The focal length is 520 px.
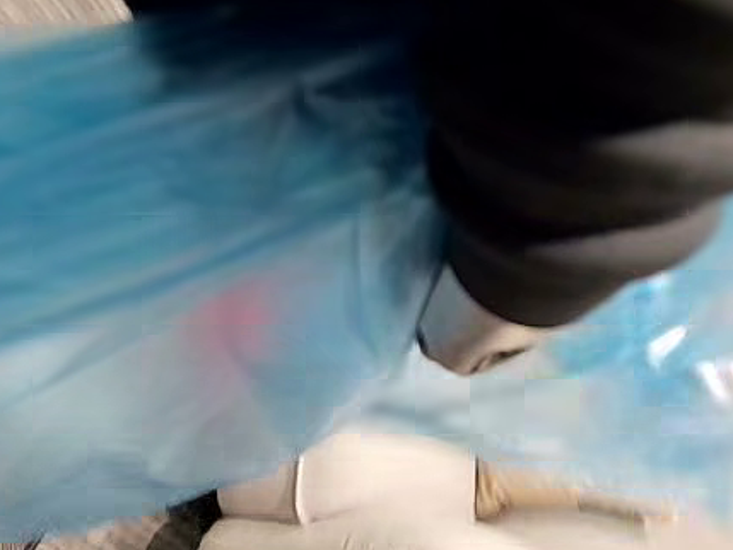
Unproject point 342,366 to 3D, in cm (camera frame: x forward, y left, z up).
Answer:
(10.4, 0.5, -1.9)

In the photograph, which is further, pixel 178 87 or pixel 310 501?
pixel 310 501

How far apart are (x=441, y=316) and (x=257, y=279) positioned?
0.033 m

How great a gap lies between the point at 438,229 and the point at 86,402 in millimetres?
70

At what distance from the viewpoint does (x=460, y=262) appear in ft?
0.226

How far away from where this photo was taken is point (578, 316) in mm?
69

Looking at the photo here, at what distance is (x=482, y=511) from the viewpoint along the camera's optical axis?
0.906 m

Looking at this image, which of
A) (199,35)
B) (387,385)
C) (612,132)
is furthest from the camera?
(387,385)

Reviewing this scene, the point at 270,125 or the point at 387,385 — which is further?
the point at 387,385

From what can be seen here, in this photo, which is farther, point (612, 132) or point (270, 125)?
point (270, 125)

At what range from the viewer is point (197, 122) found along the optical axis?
83 millimetres

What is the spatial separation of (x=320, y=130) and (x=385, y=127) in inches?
0.40

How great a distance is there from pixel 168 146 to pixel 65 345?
3.7cm

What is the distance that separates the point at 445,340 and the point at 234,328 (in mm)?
39

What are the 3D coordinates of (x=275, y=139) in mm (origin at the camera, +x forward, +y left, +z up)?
(83, 14, 21)

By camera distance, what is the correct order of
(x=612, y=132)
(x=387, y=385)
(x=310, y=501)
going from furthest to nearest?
(x=310, y=501)
(x=387, y=385)
(x=612, y=132)

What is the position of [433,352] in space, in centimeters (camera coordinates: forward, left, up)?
(9.1, -1.2, -1.4)

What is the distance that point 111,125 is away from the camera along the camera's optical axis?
0.085m

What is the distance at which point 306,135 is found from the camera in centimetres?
8.1

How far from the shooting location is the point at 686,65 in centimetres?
4.1

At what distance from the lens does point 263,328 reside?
9.8 cm

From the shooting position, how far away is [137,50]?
0.081m

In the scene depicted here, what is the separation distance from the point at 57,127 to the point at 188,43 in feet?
0.092
